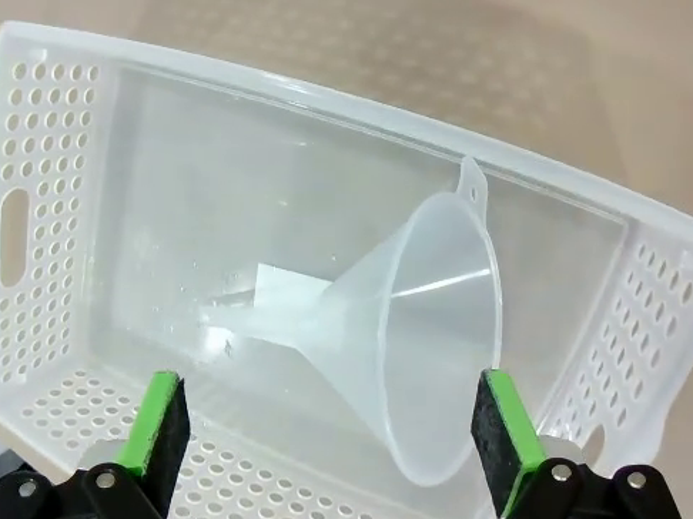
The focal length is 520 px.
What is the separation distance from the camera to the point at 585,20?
0.583 ft

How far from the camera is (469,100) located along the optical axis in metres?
0.20

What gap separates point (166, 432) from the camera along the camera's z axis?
11.5cm

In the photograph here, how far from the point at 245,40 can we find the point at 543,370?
202mm

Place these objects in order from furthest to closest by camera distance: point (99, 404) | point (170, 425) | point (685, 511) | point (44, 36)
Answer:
point (99, 404)
point (685, 511)
point (44, 36)
point (170, 425)

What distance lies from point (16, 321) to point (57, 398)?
0.182ft

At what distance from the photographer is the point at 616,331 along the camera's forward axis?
0.19 metres

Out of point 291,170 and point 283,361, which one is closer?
point 291,170

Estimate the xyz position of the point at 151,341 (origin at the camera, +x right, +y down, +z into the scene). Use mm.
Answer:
(-111, 48, 281)

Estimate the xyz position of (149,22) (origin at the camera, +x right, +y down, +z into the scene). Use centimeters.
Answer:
(-9.9, -12.0, 23.0)

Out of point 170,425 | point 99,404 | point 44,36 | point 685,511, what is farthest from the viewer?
point 99,404

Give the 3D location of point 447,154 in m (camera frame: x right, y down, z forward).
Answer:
(0.041, -0.043, 0.207)

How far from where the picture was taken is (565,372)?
8.56 inches

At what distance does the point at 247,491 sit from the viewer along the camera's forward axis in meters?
0.25

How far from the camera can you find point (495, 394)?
0.403 ft

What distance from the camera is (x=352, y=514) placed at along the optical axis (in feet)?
0.84

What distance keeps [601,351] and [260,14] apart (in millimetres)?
209

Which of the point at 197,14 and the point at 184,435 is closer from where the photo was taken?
the point at 184,435

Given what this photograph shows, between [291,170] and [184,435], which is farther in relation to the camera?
[291,170]

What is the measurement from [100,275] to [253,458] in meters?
0.14

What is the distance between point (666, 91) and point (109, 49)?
0.713ft

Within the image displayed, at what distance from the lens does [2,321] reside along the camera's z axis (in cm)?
22.7

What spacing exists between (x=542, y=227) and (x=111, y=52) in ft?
0.60
